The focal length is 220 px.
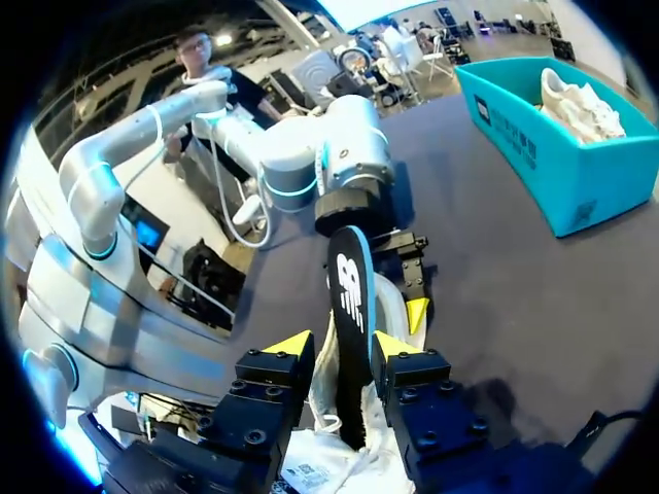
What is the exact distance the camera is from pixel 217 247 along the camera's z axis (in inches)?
109.51

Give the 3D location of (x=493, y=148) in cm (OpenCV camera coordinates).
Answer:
(28.6, -20.0, 30.6)

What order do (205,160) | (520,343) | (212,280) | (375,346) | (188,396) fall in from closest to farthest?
(375,346)
(520,343)
(188,396)
(212,280)
(205,160)

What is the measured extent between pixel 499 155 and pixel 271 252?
54.9 cm

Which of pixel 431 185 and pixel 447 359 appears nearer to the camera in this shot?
pixel 447 359

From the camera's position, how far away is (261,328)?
0.39m

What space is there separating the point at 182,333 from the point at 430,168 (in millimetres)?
885

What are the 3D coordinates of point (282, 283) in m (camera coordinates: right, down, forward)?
(-0.125, 0.062, 0.430)

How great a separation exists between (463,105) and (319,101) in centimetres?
281.1

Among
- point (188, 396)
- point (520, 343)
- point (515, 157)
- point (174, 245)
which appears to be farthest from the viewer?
point (174, 245)

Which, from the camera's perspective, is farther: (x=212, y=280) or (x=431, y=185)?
(x=212, y=280)

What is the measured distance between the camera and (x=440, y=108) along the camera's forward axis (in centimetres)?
47.7

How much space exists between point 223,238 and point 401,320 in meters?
3.27

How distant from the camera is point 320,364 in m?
0.17

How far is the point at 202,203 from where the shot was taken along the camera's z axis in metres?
2.59

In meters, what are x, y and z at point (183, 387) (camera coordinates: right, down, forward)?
(-0.567, 0.476, 0.497)

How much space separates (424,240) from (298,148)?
8.69 inches

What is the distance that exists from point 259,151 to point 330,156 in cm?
11.9

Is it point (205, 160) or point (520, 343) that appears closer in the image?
point (520, 343)

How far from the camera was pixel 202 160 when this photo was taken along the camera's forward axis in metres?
2.05

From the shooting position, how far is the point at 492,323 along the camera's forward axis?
0.623 ft

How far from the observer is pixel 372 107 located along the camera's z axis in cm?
31.2

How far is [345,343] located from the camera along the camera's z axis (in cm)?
16.8
